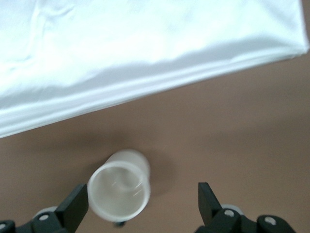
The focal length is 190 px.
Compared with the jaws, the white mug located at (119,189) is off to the left.
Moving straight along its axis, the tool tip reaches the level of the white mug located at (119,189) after 18 cm.
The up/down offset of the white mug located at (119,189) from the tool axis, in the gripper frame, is 10 cm down.
